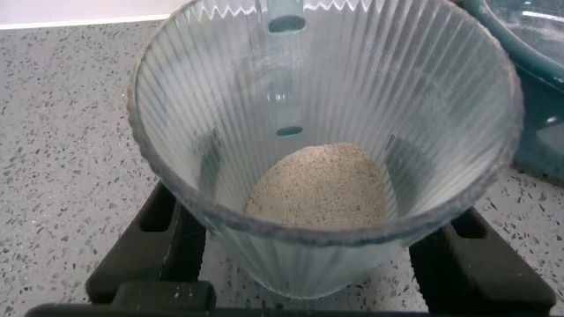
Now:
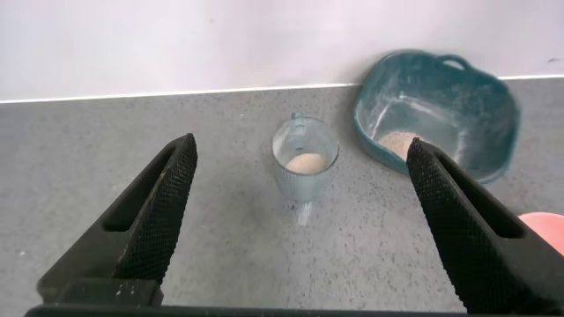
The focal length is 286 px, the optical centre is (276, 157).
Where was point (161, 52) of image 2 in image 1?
out of view
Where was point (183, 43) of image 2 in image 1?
out of view
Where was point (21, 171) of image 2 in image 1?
out of view
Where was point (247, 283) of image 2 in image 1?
out of view
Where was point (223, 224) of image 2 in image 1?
out of view
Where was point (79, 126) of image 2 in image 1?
out of view
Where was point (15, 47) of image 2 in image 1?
out of view
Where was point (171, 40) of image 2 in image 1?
out of view
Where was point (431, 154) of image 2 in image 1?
on the gripper
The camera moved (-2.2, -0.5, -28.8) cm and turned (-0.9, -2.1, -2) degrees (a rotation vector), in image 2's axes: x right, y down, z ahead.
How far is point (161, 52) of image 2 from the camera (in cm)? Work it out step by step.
In image 1: out of view, so can't triangulate
Depth: about 47.3 cm
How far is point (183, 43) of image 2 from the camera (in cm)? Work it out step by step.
In image 1: out of view, so can't triangulate
Depth: about 46.1 cm
